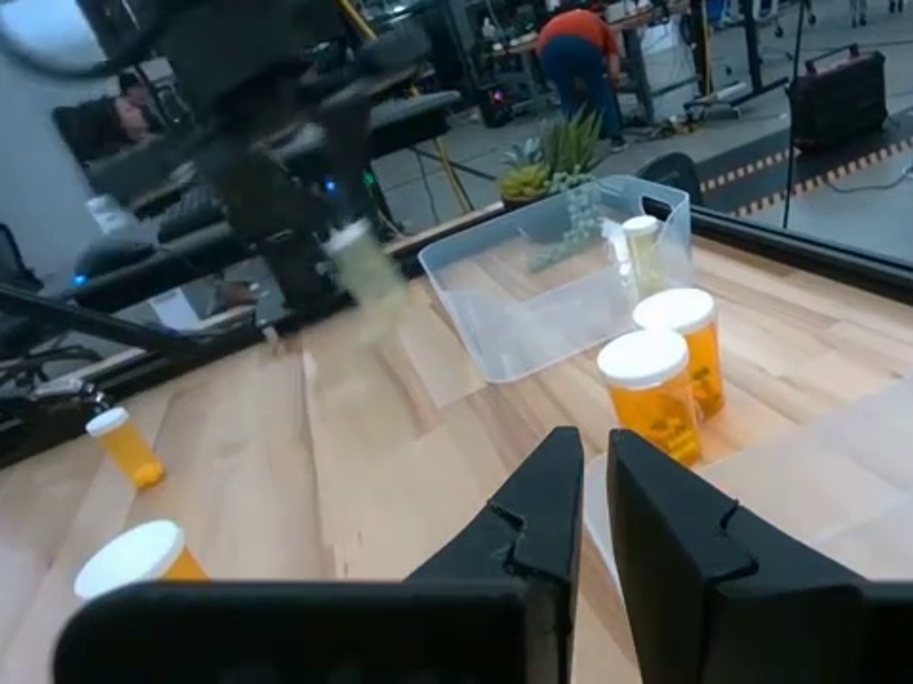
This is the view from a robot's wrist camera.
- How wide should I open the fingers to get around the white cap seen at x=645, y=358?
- 4.4 cm
